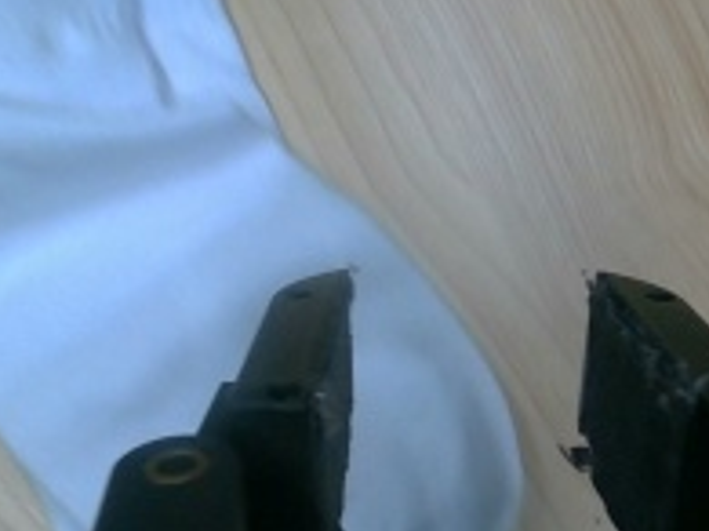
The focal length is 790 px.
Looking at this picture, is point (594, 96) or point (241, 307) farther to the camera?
point (594, 96)

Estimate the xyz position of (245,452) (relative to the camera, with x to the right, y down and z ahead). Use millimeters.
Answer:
(-10, 18, 75)

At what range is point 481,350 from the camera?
17.9 cm

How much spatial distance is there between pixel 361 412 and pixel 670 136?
0.342 feet

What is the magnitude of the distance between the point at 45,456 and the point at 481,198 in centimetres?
11.2

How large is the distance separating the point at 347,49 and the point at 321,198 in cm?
4.0

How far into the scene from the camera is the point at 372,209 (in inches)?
7.34

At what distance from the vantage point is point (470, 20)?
0.661ft

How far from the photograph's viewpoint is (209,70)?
19.1 cm

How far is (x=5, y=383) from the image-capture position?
0.554 feet

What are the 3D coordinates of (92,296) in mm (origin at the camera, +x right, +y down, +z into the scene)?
(-57, 7, 174)

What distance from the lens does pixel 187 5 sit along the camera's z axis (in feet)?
0.64

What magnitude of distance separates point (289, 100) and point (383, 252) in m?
0.04

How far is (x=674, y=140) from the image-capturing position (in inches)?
7.75

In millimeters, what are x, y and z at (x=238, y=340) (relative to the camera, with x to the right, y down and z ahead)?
(-25, 17, 175)

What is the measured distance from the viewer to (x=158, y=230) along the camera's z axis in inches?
7.06

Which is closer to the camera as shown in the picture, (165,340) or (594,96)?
(165,340)

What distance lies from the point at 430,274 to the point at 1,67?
109mm

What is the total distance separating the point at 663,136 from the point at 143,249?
0.423 ft

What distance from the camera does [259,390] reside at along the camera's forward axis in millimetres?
77
